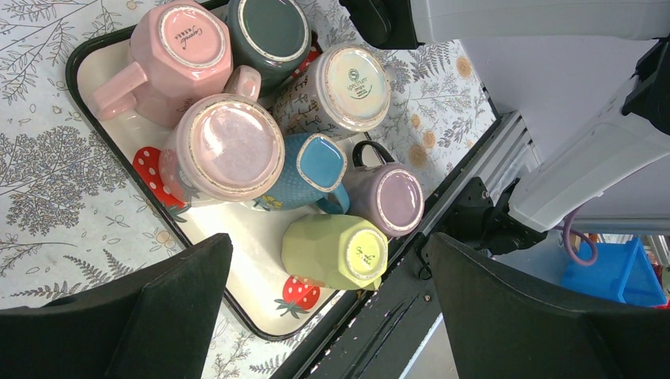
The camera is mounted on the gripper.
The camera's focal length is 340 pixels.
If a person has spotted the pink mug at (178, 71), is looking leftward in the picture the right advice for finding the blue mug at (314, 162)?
No
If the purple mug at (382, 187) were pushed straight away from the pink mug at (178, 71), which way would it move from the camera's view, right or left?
Right
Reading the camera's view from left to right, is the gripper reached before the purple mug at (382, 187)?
Yes
